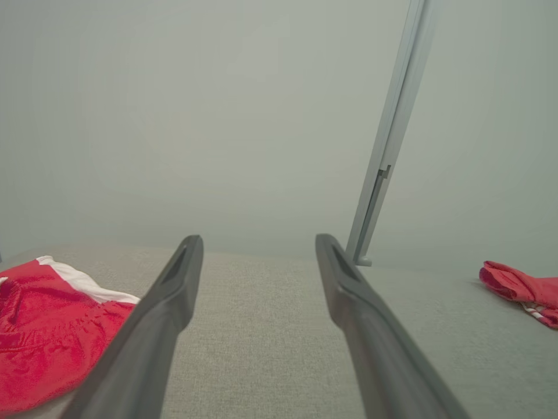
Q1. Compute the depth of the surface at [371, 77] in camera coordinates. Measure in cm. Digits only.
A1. 64

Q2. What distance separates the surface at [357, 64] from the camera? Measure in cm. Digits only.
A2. 63

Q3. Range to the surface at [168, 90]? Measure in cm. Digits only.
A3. 61

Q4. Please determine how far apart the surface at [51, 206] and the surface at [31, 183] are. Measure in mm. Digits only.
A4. 69

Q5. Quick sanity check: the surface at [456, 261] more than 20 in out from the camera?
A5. Yes

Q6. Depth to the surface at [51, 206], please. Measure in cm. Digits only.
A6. 66

